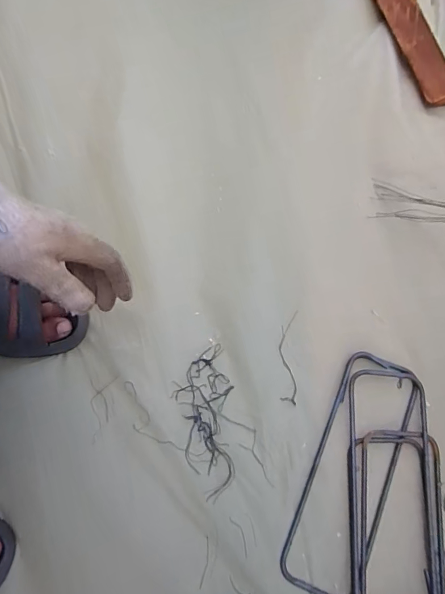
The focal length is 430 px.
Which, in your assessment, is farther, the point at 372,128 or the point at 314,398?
the point at 372,128

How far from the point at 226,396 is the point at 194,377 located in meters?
0.05

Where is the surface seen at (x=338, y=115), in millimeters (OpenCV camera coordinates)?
(188, -293, 675)

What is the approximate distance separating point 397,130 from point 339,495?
1.841 feet

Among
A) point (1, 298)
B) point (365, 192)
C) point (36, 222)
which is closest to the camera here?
point (36, 222)

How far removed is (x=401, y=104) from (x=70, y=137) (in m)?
0.56

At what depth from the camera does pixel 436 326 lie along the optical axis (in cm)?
64.9

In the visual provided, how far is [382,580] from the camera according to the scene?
514mm

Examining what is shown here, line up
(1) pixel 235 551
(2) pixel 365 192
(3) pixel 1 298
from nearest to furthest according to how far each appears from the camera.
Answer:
(1) pixel 235 551 → (3) pixel 1 298 → (2) pixel 365 192

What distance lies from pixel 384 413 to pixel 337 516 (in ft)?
0.46

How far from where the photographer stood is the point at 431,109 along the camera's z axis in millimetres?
711

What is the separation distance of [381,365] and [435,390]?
0.11 meters

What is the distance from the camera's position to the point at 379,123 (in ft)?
2.26

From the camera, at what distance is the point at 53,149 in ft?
2.34

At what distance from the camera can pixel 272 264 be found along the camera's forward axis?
642 millimetres

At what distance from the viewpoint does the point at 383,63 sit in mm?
728

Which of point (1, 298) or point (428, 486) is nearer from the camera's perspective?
point (428, 486)

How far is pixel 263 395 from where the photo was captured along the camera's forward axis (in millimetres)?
584

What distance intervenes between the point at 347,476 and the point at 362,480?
0.02 meters

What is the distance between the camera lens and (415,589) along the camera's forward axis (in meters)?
0.50

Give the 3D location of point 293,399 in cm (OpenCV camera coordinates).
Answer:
(9.7, 13.5, 57.7)

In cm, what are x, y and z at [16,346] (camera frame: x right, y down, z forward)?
(-27.0, 6.4, 59.4)

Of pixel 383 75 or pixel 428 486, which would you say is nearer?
pixel 428 486
